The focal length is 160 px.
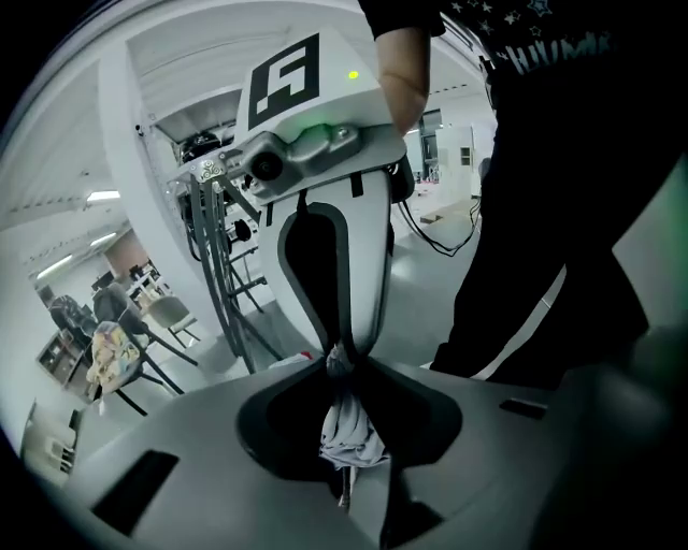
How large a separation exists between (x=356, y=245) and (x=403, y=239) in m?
1.747

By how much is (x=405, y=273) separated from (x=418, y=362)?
2.299ft

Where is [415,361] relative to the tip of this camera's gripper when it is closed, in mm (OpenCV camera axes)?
(337, 351, 562)

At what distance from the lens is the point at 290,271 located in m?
0.111

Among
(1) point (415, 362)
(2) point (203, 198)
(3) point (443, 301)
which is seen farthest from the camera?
(3) point (443, 301)

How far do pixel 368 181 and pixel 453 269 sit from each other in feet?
4.368

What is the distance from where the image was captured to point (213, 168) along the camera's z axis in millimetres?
274

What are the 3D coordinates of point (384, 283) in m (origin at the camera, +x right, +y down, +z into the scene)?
(0.025, 0.004, 0.095)

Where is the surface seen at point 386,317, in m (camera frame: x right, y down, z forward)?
(0.261, 0.246, 0.917)

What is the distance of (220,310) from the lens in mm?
412

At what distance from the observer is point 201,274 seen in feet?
2.821

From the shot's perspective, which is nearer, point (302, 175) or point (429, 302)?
point (302, 175)

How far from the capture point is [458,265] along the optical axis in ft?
3.724

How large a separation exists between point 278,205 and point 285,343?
963 millimetres

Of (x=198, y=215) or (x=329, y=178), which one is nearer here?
(x=329, y=178)

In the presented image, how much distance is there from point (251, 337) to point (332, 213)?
1175mm

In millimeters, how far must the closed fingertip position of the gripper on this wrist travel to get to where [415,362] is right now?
740

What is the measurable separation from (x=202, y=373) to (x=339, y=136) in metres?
1.381

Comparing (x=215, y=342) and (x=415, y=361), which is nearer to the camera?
(x=415, y=361)

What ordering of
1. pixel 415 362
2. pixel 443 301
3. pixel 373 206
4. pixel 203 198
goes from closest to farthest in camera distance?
pixel 373 206 < pixel 203 198 < pixel 415 362 < pixel 443 301

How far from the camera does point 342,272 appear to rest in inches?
3.94

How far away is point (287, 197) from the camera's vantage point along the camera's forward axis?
0.109m

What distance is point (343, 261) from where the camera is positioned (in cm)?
10.0

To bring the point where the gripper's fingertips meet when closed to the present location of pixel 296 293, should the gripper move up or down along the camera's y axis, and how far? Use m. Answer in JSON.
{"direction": "up", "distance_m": 0.041}

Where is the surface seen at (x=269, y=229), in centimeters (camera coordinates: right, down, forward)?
(-5.6, -3.6, 11.5)

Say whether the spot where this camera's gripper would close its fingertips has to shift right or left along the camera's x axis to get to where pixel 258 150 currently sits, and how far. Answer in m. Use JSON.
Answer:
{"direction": "left", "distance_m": 0.064}

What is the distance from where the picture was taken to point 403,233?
176.7 centimetres
